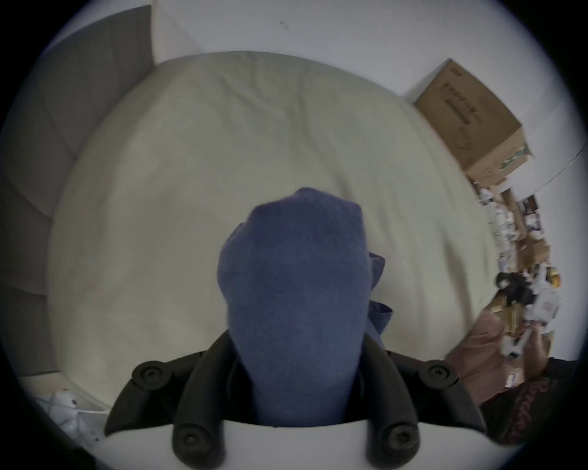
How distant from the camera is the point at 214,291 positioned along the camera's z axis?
0.583 feet

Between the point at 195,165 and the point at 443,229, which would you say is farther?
the point at 443,229

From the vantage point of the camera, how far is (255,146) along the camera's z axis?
0.840 ft

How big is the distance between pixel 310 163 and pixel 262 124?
12.3 centimetres

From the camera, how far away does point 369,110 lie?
43.3cm

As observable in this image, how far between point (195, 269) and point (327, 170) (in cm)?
24.4

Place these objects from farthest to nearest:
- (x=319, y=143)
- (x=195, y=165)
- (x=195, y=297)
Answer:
(x=319, y=143)
(x=195, y=165)
(x=195, y=297)

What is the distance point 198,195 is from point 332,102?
1.407 feet

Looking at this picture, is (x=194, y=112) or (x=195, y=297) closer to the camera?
(x=195, y=297)

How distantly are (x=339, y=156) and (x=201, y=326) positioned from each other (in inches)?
13.32

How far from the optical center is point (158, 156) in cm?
21.0

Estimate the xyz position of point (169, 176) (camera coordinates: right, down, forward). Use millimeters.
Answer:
(-183, -87, 205)

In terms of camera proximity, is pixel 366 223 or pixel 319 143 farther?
pixel 319 143

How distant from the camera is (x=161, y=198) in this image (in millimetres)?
193

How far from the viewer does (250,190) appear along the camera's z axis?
8.96 inches

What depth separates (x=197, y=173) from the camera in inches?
8.54

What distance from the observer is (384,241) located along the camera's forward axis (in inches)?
10.07

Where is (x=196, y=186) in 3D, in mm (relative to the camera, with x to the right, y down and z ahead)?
(-135, -68, 211)

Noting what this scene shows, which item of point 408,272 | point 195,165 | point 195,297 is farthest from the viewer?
point 408,272

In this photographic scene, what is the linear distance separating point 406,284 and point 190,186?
362 mm

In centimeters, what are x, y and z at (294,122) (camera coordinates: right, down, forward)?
(0.1, -22.8, 30.2)

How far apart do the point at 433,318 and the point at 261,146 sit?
0.43 meters

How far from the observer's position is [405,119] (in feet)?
1.74
